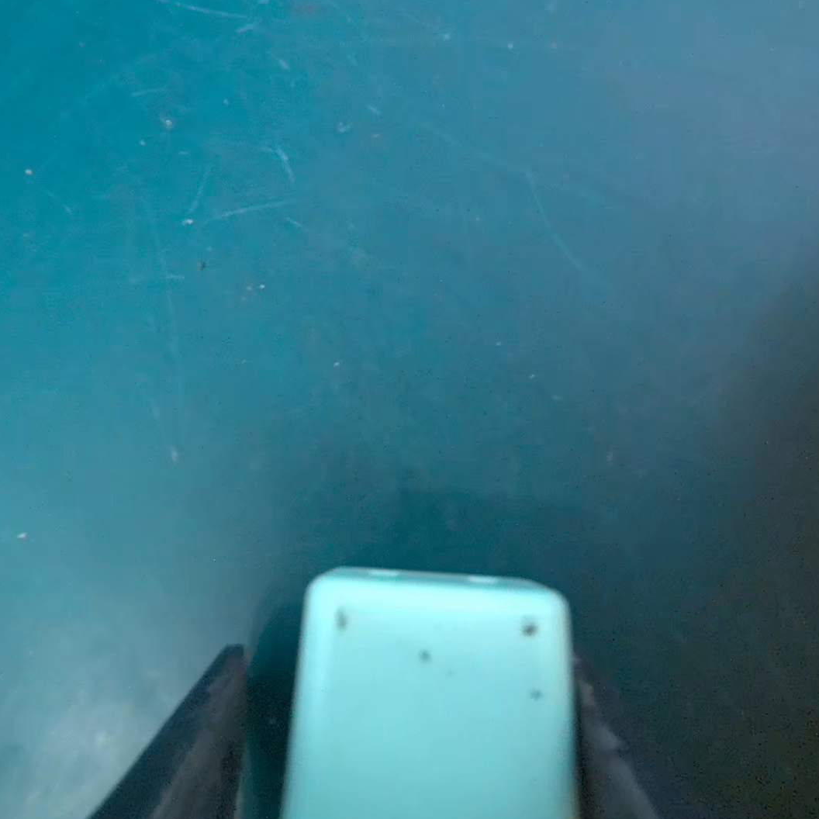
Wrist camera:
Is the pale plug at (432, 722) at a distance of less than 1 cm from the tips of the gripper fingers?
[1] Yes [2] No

2

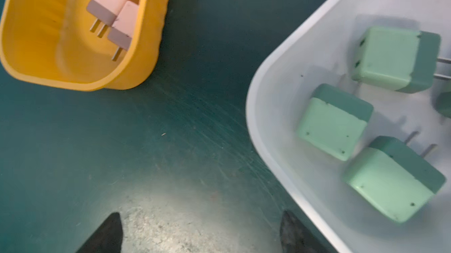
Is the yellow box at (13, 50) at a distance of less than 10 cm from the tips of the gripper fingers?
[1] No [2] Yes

1

